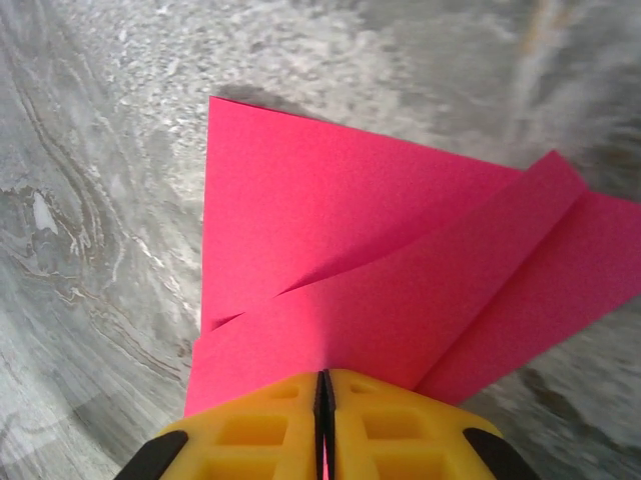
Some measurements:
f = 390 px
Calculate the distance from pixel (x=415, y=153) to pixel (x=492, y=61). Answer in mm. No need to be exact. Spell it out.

eighteen millimetres

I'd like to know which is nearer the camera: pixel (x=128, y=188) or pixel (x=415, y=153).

pixel (x=415, y=153)

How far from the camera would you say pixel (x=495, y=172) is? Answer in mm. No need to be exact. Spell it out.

sixty-two millimetres

